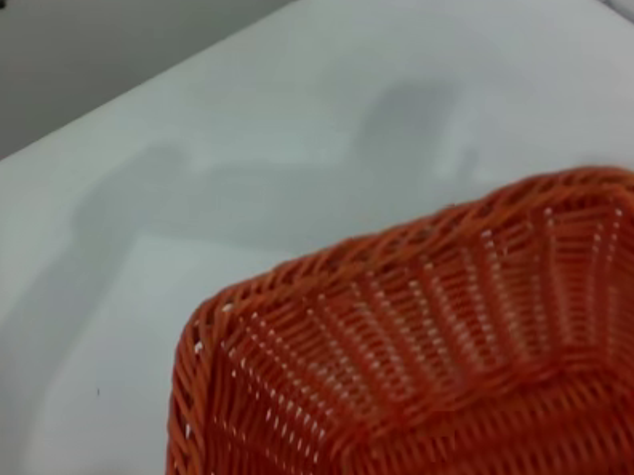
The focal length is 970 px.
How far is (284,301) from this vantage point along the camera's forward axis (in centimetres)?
45.6

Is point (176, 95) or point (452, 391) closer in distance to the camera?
point (452, 391)

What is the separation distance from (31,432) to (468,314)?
0.959 ft

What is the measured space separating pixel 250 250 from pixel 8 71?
1.468ft

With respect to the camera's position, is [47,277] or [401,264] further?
[47,277]

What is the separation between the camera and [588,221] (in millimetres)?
434

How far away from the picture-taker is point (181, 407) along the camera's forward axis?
427 millimetres

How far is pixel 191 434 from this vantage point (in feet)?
1.377

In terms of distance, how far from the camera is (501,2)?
2.349 ft

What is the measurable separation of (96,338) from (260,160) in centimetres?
17.2

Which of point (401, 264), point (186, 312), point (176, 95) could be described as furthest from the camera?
point (176, 95)

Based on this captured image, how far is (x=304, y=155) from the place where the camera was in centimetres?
68.0

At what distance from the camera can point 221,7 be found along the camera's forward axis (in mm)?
975

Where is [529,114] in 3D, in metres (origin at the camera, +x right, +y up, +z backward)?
(0.135, 0.079, -0.623)

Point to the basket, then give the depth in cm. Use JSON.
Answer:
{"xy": [444, 407], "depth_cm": 49.6}

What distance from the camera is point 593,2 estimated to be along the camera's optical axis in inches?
26.66

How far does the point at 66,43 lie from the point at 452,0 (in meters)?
0.412

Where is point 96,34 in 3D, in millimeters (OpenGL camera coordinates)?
(-221, 204, -955)
